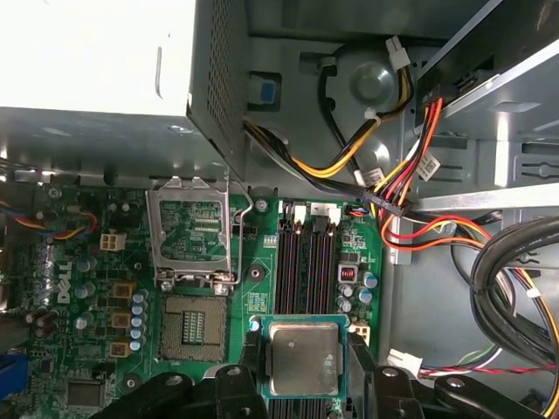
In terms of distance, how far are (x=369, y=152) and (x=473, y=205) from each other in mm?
100

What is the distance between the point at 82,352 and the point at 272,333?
14.3cm

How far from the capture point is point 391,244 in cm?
20.6

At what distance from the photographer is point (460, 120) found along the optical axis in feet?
0.619

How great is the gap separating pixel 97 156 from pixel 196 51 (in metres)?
0.092

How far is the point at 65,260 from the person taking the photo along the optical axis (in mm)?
218

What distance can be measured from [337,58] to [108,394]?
0.872 ft

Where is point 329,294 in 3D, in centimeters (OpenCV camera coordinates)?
(3.1, 5.0, 21.6)

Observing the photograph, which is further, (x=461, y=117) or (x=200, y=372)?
(x=200, y=372)

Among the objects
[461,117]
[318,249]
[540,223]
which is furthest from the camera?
[318,249]

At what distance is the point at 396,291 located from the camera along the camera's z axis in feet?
0.780

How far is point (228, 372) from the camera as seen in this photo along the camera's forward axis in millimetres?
111

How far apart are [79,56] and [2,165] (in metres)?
0.184

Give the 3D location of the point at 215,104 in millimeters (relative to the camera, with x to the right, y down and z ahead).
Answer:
(-21, -36, 111)

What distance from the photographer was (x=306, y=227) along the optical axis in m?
0.215

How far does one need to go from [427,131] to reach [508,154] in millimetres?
91

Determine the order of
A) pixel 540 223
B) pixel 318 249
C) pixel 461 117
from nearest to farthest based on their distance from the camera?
pixel 540 223
pixel 461 117
pixel 318 249

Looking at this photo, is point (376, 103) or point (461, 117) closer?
point (461, 117)

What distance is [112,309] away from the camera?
21.7 centimetres

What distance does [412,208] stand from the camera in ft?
0.663

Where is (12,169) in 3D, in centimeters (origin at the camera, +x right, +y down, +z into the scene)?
(-17.4, -2.9, 22.2)

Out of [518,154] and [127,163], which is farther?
[518,154]

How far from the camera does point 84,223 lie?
218mm
